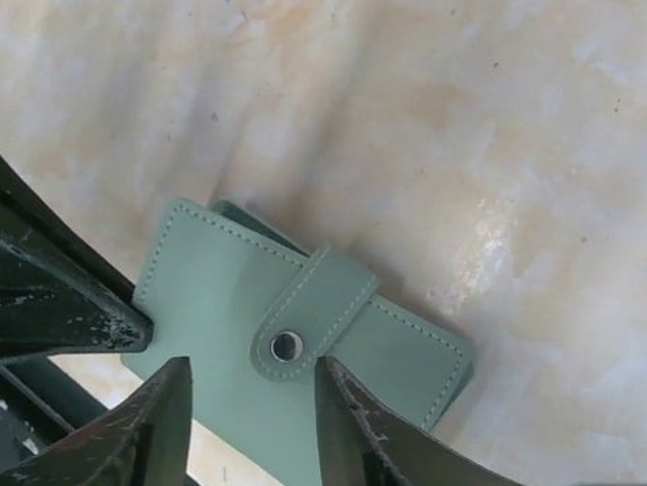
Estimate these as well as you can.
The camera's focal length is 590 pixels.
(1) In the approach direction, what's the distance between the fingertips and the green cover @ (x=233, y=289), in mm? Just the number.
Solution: 39
